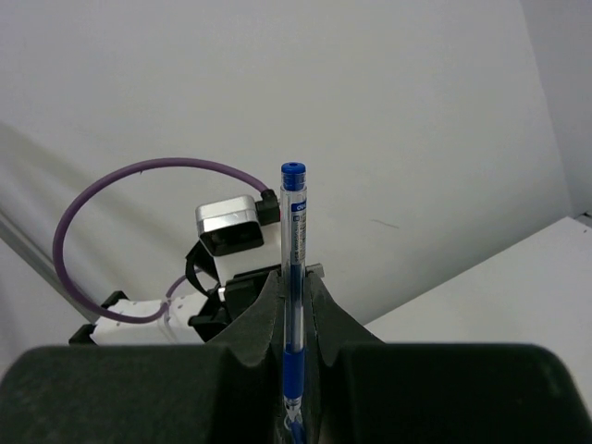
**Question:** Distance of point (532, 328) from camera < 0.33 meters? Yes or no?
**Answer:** no

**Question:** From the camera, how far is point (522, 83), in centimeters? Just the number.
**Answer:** 77.6

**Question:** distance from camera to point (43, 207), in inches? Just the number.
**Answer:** 30.1

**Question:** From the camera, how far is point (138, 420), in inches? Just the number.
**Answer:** 1.2

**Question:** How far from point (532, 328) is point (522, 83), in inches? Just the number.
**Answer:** 20.2

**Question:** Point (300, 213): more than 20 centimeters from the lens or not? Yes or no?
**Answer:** no

